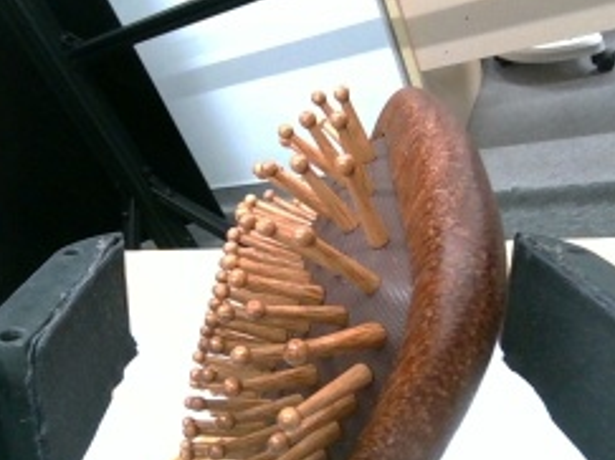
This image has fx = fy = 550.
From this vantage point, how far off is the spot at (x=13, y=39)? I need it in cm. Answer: around 132.1 cm
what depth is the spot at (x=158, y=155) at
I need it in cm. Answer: around 148.7 cm
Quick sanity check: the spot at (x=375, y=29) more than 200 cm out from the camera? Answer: no
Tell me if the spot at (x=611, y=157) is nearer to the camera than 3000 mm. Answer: yes
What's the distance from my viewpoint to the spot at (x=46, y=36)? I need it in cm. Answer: around 126.3 cm
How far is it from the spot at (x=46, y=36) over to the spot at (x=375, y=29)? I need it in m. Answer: around 0.777 m
